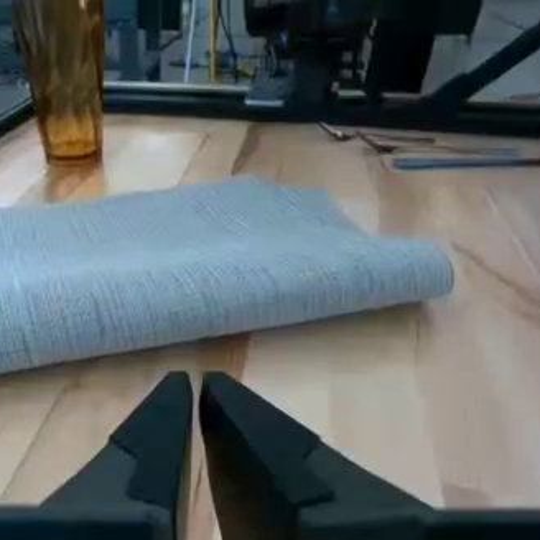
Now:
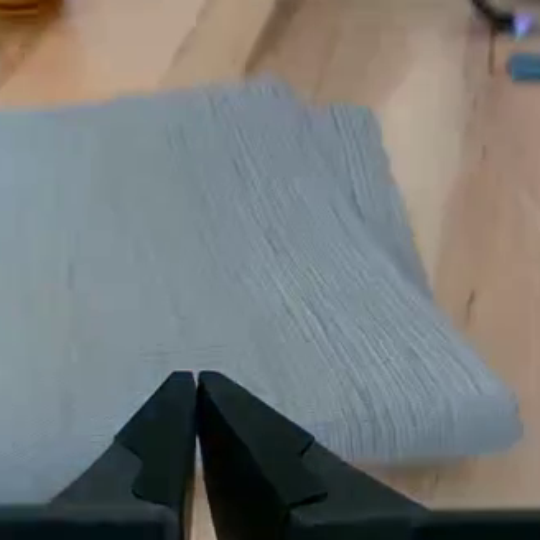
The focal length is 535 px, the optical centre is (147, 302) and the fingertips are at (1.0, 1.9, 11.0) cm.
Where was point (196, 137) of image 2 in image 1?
[209, 199]
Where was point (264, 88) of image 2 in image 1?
[244, 180]
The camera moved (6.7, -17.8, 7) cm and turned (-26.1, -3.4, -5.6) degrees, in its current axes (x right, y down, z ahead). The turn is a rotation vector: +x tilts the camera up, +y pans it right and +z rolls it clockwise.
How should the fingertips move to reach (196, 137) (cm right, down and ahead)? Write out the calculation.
In image 1: (209, 199)
Lens distortion: small
Corrected for the turn = (209, 199) rotated by (26.1, 3.4, 5.6) degrees = (286, -93)
Shift in y = -93 - 137 = -230 px
Pixels from centre = -93 - 302 = -395 px
Depth = (focal length * move down - pixels from centre * move ahead) / shift = (535 * (-17.8) - (-395) * 7) / (-230) = (-9523 - (-2765)) / (-230) = -6758 / (-230) = 29.4 cm
Right of the camera = (x - centre x) * depth / focal length = (196 - 147) * 29.4 / 535 = 2.7 cm
Down from the camera = (y - centre y) * depth / focal length = (137 - 302) * 29.4 / 535 = -9.1 cm
From the fingertips = (right, down, depth) - fingertips = (2.7, -9.1, 29.4) - (1.0, 1.9, 11.0) = (1.7, -11.0, 18.4) cm
Between the fingers? no
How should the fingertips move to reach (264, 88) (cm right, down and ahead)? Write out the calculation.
In image 1: (244, 180)
Lens distortion: small
Corrected for the turn = (244, 180) rotated by (26.1, 3.4, 5.6) degrees = (335, -119)
Shift in y = -119 - 88 = -207 px
Pixels from centre = -119 - 302 = -421 px
Depth = (focal length * move down - pixels from centre * move ahead) / shift = (535 * (-17.8) - (-421) * 7) / (-207) = (-9523 - (-2947)) / (-207) = -6576 / (-207) = 31.8 cm
Right of the camera = (x - centre x) * depth / focal length = (264 - 147) * 31.8 / 535 = 7.0 cm
Down from the camera = (y - centre y) * depth / focal length = (88 - 302) * 31.8 / 535 = -12.7 cm
From the fingertips = (right, down, depth) - fingertips = (7.0, -12.7, 31.8) - (1.0, 1.9, 11.0) = (6.0, -14.6, 20.8) cm
Between the fingers? no
